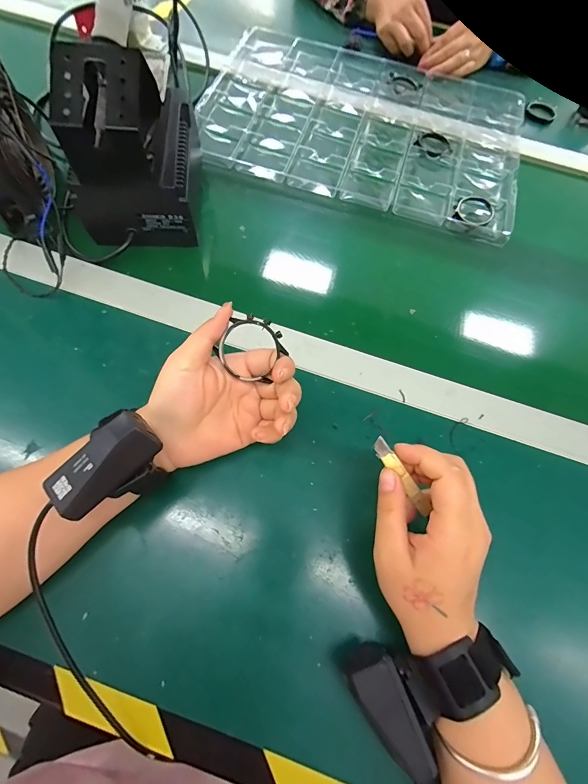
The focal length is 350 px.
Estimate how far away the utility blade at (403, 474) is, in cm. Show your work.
Edges: (376, 440), (430, 513)
Real size ≈ 6.5 cm
Size in the image = √((430 − 376)² + (513 − 440)²) = 91 px
Distance = focal length × real size ÷ size in the image = 350 × 6.5 ÷ 91 = 25.0 cm
